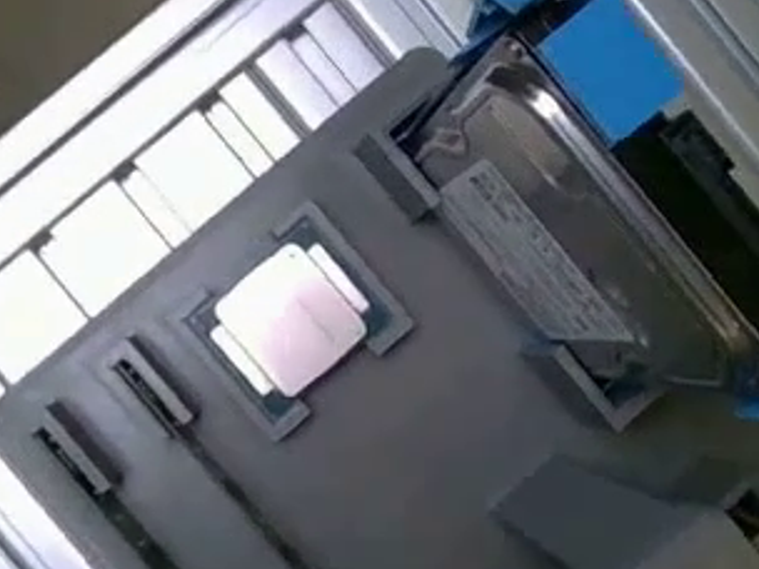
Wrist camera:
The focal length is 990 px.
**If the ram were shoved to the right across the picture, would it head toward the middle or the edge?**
the middle

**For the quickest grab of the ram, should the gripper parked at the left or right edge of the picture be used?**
left

